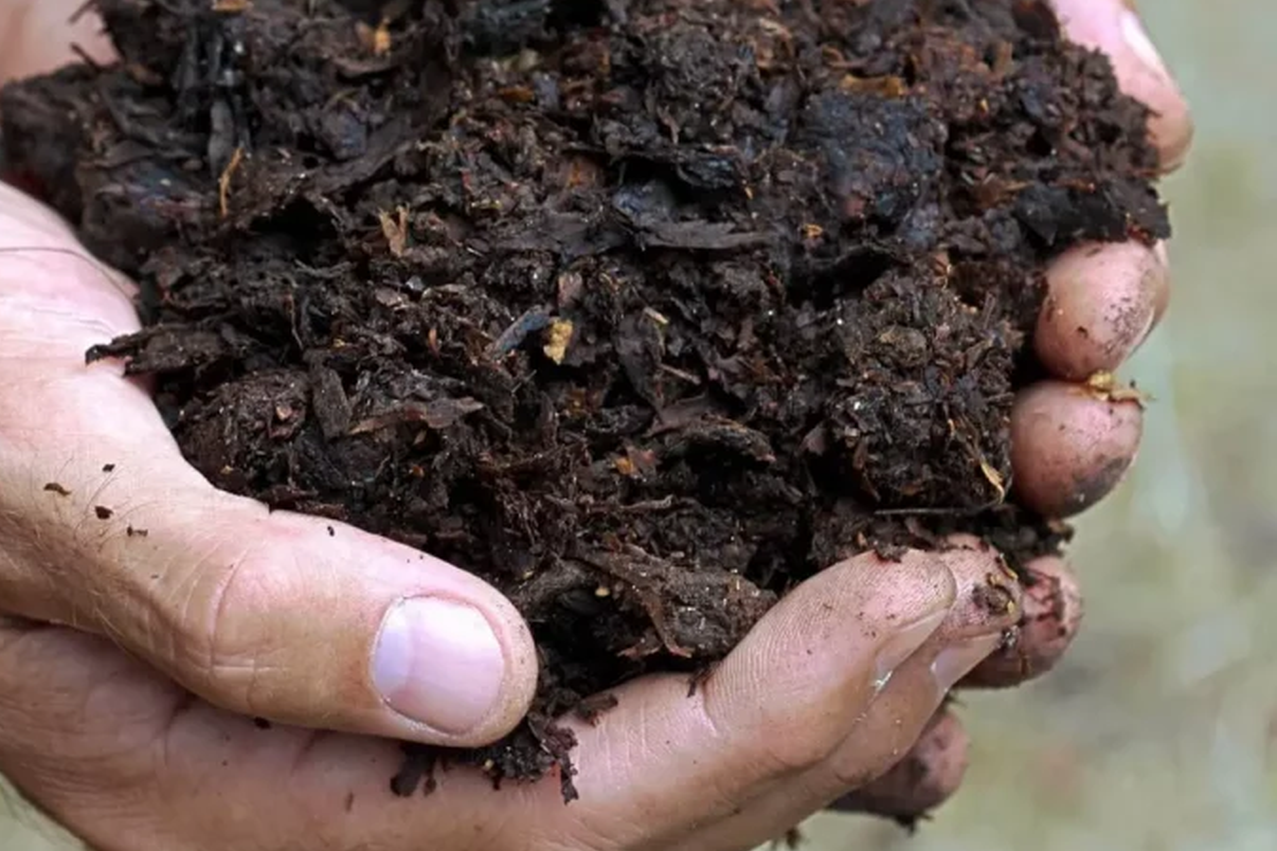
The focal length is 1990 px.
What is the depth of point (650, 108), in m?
0.249
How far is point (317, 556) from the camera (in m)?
0.209
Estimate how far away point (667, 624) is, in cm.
22.8
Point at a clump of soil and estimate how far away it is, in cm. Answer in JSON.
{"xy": [588, 226], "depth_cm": 24.4}
